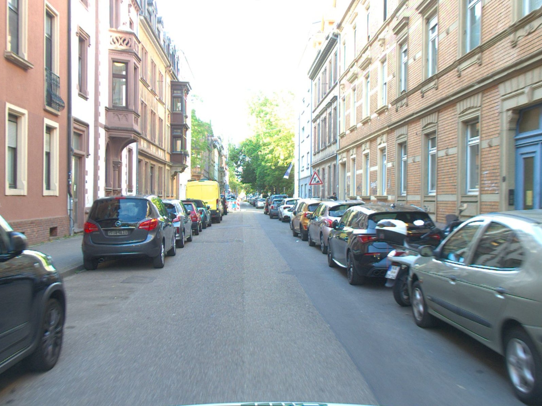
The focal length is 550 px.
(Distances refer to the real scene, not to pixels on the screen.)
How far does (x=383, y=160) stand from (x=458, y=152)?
8707 millimetres

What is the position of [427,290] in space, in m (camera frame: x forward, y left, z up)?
(6.76, -1.91, -1.02)

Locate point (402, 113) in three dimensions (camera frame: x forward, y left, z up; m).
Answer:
(20.83, -4.96, 3.23)

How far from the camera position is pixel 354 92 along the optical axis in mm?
30219

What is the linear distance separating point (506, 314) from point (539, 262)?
0.58m

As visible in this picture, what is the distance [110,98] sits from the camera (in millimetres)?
23851

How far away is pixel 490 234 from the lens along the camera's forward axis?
17.7ft

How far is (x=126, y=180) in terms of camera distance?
27474mm

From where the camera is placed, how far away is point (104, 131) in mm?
22965

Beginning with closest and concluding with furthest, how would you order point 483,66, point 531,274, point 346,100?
point 531,274 → point 483,66 → point 346,100

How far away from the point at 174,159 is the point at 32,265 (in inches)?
1647

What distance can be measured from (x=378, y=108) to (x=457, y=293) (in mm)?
19305

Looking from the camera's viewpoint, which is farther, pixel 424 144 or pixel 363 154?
pixel 363 154

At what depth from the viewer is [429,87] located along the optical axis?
58.1ft

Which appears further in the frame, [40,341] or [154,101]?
[154,101]

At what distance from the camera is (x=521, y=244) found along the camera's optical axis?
15.8 feet

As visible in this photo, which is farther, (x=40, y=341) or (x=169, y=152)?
(x=169, y=152)

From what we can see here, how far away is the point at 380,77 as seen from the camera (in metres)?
24.1

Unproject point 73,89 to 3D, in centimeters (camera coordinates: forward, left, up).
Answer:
(1916, 700, 384)

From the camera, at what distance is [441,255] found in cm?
632

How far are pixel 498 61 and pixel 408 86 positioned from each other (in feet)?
22.8

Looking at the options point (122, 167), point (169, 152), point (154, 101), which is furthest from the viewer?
point (169, 152)

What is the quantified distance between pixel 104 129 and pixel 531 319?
2109 centimetres
